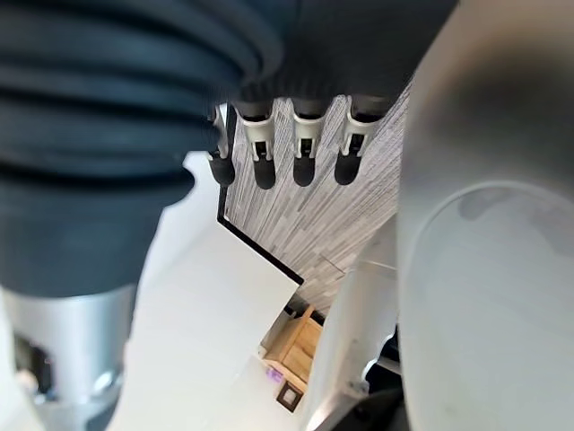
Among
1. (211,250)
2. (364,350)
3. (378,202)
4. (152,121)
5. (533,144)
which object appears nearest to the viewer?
(152,121)

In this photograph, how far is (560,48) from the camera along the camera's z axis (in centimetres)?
7.5

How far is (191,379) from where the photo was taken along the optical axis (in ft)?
4.08

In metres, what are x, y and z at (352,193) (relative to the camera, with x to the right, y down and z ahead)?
(0.259, -0.117, 0.935)

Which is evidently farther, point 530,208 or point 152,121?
point 530,208

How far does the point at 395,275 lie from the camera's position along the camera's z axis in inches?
12.02

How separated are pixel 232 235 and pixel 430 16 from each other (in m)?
1.52

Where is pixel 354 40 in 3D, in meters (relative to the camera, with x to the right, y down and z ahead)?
(0.021, -0.048, 0.073)

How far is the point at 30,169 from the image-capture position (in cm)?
5.4

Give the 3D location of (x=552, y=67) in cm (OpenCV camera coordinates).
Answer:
(7.7, -4.4, 7.6)

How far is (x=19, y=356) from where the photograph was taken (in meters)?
0.07

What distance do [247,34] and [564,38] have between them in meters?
0.09

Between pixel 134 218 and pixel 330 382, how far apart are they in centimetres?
24.6

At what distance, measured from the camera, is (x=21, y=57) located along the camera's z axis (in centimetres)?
4.4

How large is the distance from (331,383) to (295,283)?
1378 millimetres

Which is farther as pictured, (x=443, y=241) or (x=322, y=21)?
(x=443, y=241)

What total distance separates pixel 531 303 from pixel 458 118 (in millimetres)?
61

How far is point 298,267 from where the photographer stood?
155.7 centimetres

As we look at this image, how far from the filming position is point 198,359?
4.193ft

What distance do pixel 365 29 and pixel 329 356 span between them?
268 mm

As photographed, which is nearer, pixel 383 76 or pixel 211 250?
pixel 383 76

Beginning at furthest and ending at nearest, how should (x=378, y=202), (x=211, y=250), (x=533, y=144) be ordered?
(x=211, y=250) > (x=378, y=202) > (x=533, y=144)

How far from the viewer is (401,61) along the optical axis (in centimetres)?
8.6
